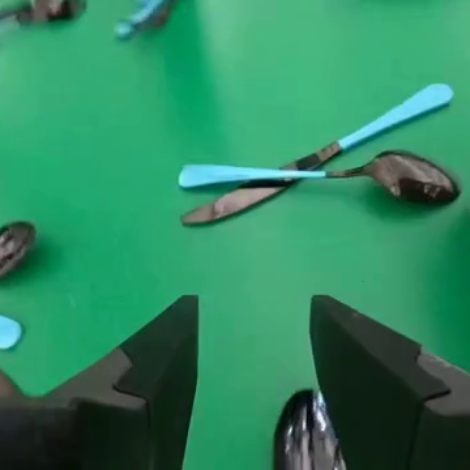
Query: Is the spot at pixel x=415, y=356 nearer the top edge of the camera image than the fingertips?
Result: no
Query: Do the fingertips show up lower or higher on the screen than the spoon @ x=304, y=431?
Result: higher
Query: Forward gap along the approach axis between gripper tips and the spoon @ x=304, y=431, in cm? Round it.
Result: approximately 7 cm
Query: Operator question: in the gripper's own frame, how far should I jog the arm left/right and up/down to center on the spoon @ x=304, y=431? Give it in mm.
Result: 35 mm to the right / 115 mm down
